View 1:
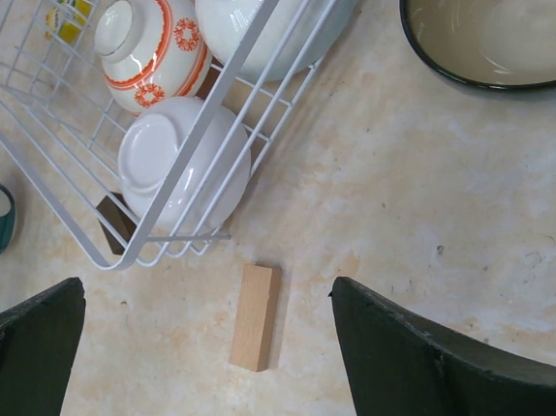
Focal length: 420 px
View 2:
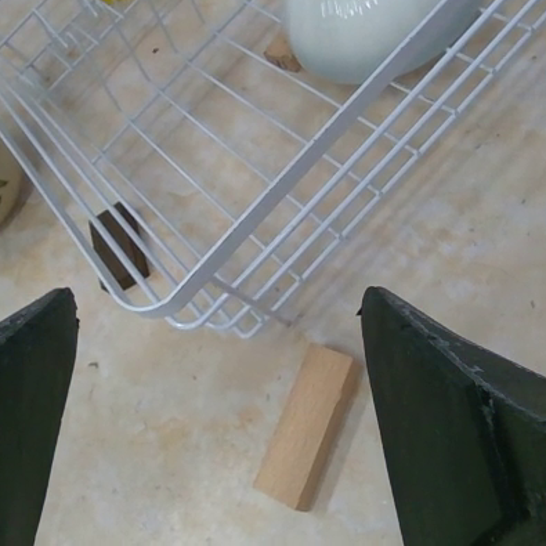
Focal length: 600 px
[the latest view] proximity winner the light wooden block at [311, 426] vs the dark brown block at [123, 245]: the light wooden block
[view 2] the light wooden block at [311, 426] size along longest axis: 2.9 in
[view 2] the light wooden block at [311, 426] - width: 1.1 in
